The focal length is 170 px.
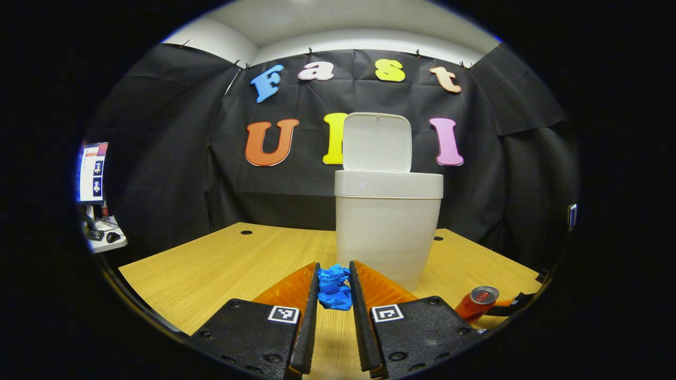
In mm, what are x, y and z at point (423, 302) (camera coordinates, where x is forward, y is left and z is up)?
(64, -47, -68)

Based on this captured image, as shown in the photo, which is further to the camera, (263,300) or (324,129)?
(324,129)

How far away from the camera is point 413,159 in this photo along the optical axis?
2.272ft

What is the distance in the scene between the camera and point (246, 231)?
2.038 ft

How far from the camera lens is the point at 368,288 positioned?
0.320ft

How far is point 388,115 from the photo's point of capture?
0.384 meters

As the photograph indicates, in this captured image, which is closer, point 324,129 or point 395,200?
point 395,200

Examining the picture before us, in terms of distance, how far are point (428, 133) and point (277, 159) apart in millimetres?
736

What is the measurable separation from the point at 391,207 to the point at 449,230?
27.80 inches

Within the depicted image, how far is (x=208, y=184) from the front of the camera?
0.736m

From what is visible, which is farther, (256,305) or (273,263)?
(273,263)

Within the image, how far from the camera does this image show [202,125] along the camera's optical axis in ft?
2.102

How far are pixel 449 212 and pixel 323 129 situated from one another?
777 millimetres

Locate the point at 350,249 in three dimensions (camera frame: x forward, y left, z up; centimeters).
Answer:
(25.6, -2.2, -10.4)

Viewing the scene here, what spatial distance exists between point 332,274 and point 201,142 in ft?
3.245

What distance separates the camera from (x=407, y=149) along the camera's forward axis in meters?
0.402

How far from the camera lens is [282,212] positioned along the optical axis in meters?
0.763

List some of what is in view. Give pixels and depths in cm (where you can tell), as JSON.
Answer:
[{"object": "mouse", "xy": [109, 237]}, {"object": "white bin", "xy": [387, 227], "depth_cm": 24.3}, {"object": "monitor", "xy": [93, 172]}, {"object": "blue crumpled paper", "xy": [334, 289], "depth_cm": 11.0}, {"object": "wooden table", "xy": [222, 269], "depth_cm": 31.7}, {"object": "can", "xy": [478, 303]}]
